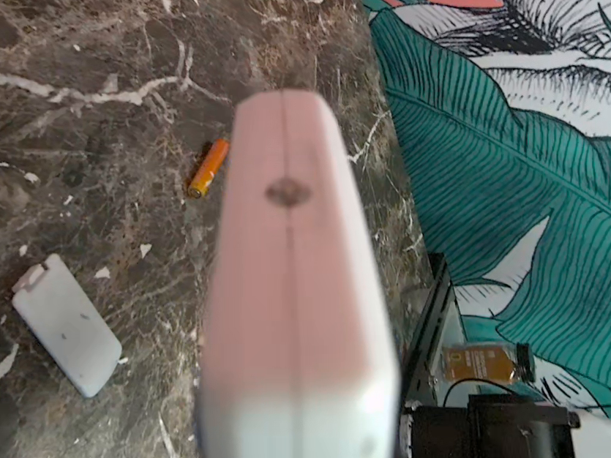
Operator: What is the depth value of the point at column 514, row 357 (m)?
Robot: 0.635 m.
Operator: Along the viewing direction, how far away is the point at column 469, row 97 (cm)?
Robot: 67.4 cm.
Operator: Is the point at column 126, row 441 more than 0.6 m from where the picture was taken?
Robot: Nope.
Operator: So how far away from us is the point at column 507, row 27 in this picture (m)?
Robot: 0.620 m.
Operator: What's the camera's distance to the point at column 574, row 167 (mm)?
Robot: 654 mm.
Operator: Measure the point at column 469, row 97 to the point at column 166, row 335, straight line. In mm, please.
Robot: 550 mm.
